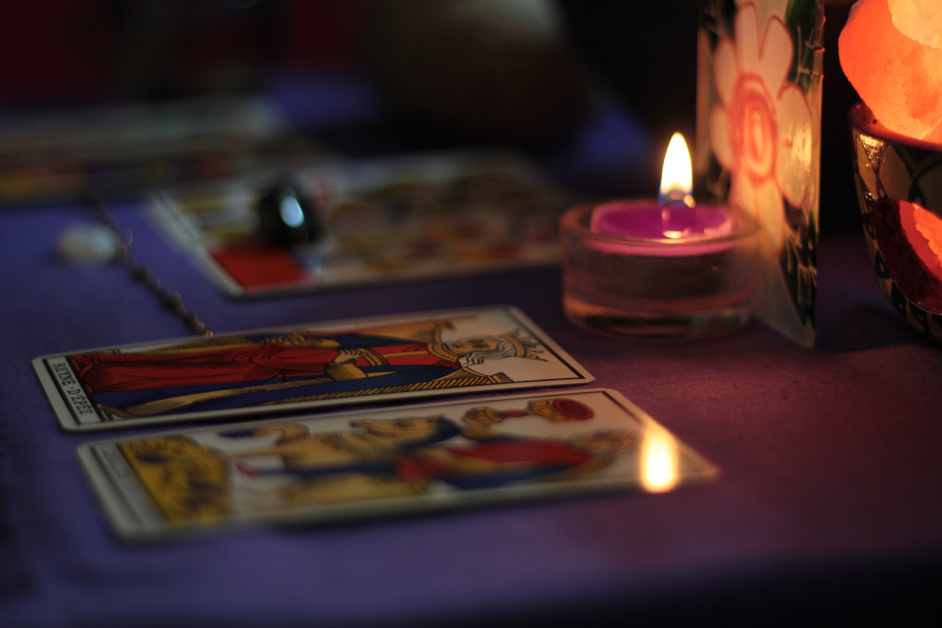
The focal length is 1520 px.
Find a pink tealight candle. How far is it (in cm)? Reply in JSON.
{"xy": [658, 262], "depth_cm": 35.6}
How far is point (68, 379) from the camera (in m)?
0.347
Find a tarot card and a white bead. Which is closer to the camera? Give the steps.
Tarot card: at (384, 460), depth ≈ 30.4 cm
White bead: at (89, 244), depth ≈ 44.1 cm
Compare the depths: 30.4 < 44.1
Closer to the camera: tarot card
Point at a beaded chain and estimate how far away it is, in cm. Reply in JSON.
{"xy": [146, 272], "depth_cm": 42.4}
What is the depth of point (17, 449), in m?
0.314
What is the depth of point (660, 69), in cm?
49.3
